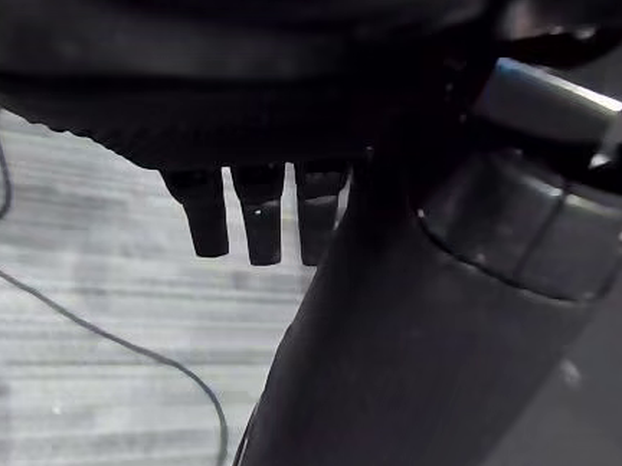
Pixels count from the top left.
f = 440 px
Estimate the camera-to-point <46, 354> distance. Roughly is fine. approx. 23 inches
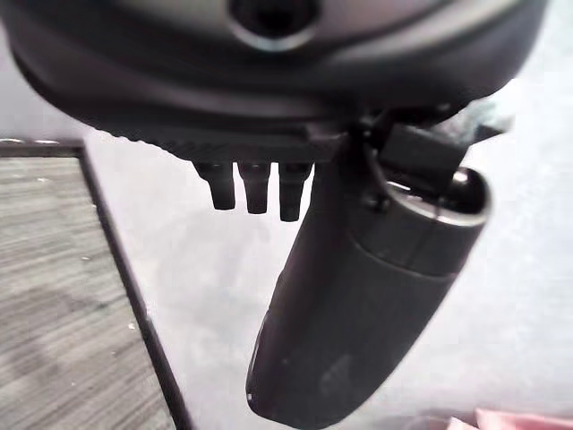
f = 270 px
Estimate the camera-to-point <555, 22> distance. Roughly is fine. approx. 10 inches
